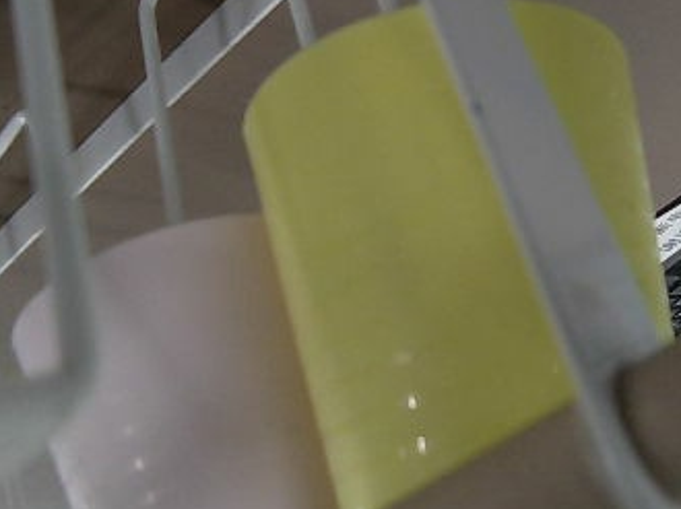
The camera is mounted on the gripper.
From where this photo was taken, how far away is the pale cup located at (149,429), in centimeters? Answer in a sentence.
The pale cup located at (149,429) appears at a camera distance of 18.3 centimeters.
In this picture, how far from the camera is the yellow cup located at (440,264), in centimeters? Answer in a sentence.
From the lens, the yellow cup located at (440,264) is about 14.4 centimeters away.
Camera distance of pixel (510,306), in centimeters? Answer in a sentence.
The depth of pixel (510,306) is 14.0 centimeters.
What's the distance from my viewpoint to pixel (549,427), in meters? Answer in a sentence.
Pixel (549,427) is at a depth of 0.086 meters.
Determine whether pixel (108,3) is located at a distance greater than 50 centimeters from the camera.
no
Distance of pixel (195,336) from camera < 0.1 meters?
no
